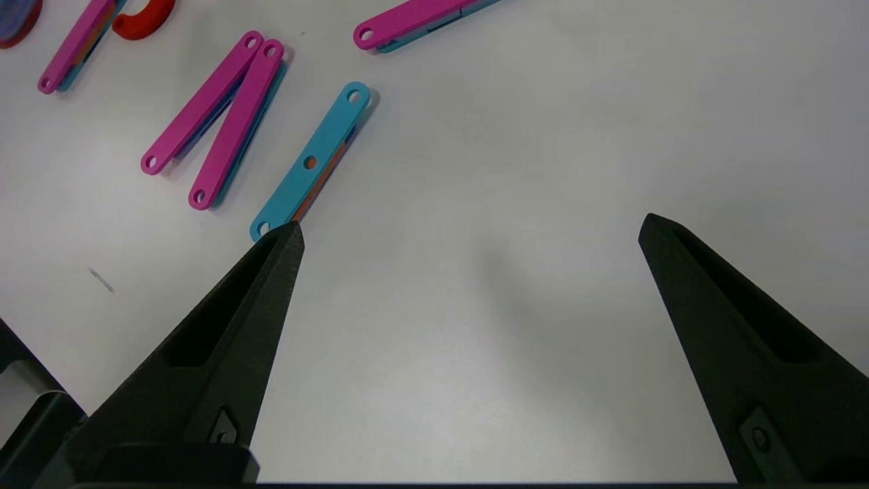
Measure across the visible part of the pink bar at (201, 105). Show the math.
Physical size ≈ 12.9 cm
Opposite edges: (146, 172), (261, 34)
Size in pixels = sqrt((261 - 146)^2 + (172 - 34)^2) = 180 px
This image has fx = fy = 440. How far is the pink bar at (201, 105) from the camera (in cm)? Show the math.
Distance = focal length * physical size / size in pixels = 440 * 12.9 / 180 = 31.5 cm
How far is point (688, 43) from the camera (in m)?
0.239
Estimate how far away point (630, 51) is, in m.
0.246
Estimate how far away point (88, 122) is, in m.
0.362
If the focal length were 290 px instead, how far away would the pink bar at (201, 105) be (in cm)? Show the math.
Distance = focal length * physical size / size in pixels = 290 * 12.9 / 180 = 20.8 cm
